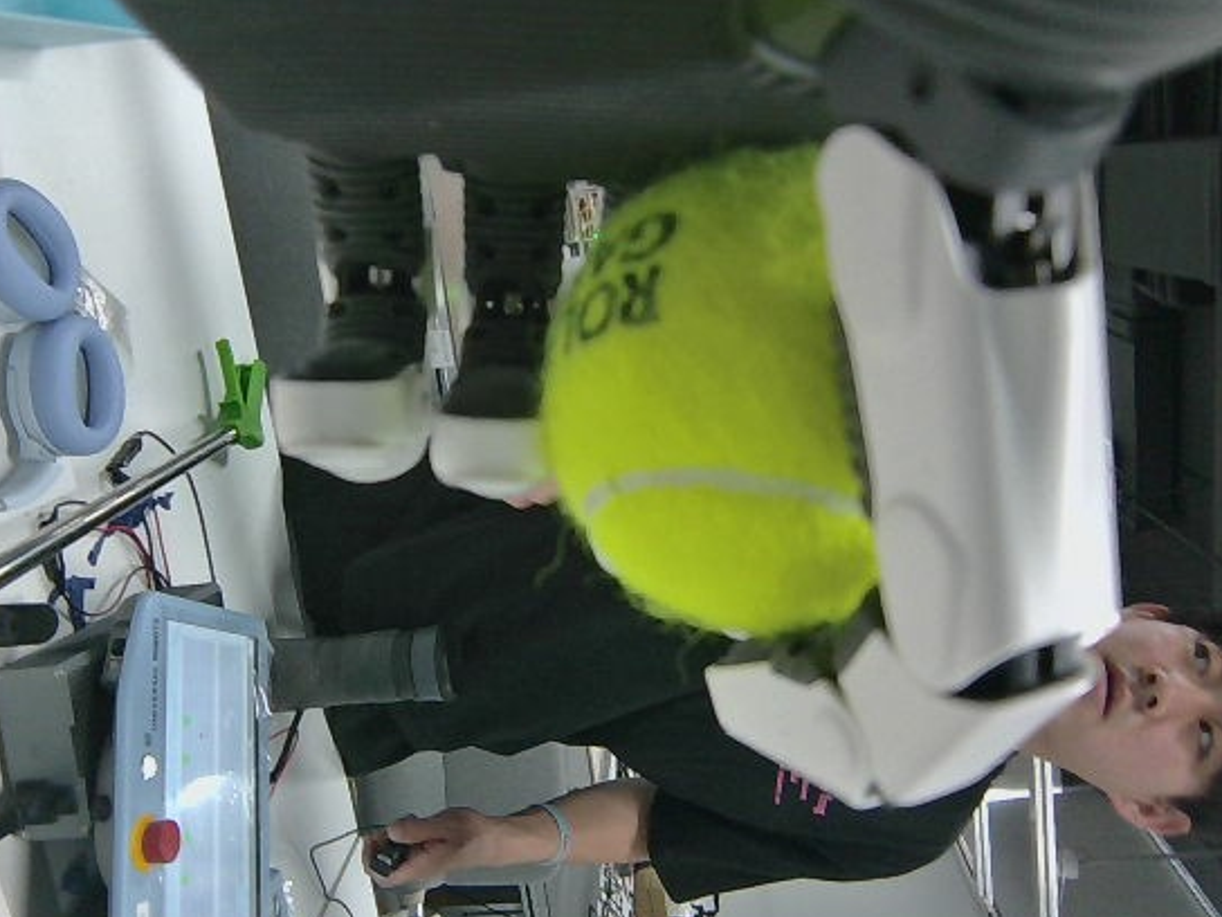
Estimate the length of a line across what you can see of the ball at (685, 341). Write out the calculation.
Actual size ≈ 5.0 cm
Edges: (662, 181), (729, 632)
Size in pixels = √((729 − 662)² + (632 − 181)²) = 456 px
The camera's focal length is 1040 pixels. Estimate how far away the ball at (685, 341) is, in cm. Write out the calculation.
Depth = focal length × actual size / size in pixels = 1040 × 5.0 / 456 = 11.4 cm
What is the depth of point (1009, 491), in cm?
8.4
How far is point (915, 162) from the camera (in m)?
0.079
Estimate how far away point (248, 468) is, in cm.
115.2
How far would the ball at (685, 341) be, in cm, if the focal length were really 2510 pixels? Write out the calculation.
Depth = focal length × actual size / size in pixels = 2510 × 5.0 / 456 = 27.5 cm
